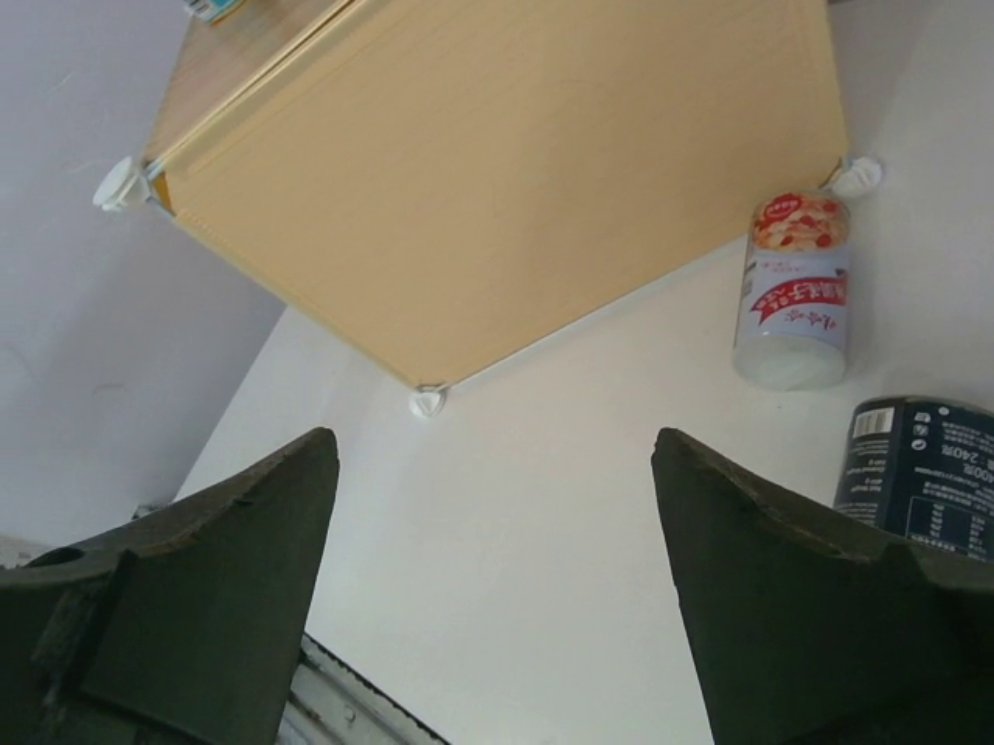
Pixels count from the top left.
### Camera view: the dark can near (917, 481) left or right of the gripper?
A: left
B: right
B

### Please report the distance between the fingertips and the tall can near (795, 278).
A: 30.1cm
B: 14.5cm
A

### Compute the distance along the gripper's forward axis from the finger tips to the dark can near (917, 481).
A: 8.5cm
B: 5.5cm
B

